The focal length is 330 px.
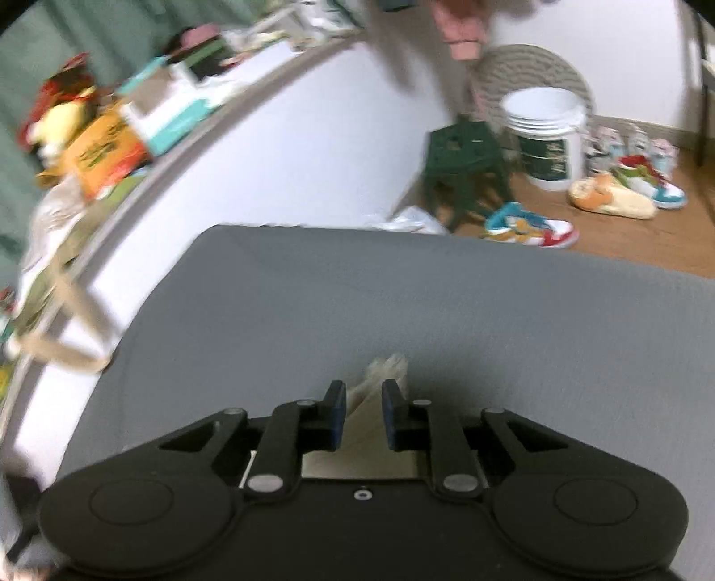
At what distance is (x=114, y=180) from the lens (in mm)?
591

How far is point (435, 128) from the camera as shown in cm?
107.8

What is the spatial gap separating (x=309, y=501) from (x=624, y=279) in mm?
227

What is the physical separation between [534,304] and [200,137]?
1.945 ft

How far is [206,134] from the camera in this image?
518 millimetres

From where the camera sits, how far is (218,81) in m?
0.518

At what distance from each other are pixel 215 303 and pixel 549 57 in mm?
1252

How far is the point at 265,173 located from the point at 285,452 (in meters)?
0.684

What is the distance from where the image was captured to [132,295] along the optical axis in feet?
1.584

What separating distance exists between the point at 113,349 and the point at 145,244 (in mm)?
189

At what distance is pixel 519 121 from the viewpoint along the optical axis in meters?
0.712

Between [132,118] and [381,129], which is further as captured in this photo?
[381,129]

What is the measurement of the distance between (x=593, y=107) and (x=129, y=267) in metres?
1.449

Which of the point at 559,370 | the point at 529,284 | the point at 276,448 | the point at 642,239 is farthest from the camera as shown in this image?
the point at 642,239

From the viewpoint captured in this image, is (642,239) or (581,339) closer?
(581,339)

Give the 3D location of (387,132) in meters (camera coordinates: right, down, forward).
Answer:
(0.076, -0.535, 0.898)

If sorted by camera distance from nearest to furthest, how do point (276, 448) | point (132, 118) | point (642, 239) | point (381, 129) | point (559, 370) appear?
point (276, 448) < point (559, 370) < point (132, 118) < point (642, 239) < point (381, 129)

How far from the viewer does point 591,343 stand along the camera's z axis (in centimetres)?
16.4

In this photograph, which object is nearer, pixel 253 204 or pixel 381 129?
pixel 253 204

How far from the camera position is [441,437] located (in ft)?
0.249

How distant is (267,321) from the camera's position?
0.303 metres

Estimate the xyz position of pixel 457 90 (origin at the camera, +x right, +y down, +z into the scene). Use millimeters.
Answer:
(378, -872, 1075)

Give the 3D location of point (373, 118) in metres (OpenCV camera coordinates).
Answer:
(0.033, -0.553, 0.844)
